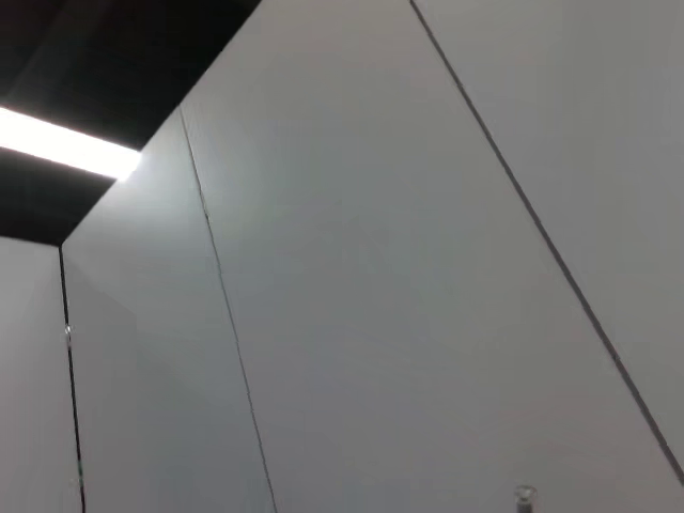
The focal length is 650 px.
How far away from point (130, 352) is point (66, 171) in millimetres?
2053

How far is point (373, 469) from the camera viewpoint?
24.77 inches

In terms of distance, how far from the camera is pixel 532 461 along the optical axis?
0.519 metres

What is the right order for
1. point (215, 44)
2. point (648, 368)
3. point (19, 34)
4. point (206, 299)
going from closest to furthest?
point (648, 368)
point (206, 299)
point (19, 34)
point (215, 44)

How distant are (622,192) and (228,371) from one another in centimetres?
51.5

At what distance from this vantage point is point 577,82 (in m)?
0.555

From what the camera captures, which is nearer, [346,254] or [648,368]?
[648,368]

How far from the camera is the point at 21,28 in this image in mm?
2428

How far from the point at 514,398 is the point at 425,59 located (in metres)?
0.357

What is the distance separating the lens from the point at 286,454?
71.6cm

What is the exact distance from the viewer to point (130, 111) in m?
2.949

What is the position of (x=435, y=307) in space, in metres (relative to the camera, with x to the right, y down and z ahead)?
(0.082, 0.047, 0.613)

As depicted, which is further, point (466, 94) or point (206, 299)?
point (206, 299)

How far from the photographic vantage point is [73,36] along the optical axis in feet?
8.322

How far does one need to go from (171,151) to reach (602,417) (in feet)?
2.511

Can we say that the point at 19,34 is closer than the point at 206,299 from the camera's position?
No

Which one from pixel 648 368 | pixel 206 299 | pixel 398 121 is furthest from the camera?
pixel 206 299

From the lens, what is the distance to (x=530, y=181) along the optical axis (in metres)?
0.570

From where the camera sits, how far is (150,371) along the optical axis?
37.14 inches

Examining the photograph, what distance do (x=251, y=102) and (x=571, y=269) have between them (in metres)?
0.527

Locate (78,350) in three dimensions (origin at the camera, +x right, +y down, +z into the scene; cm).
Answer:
(-46.4, 15.8, 111.9)

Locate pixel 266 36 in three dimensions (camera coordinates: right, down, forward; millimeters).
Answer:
(-113, -303, 891)

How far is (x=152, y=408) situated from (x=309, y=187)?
40.5cm
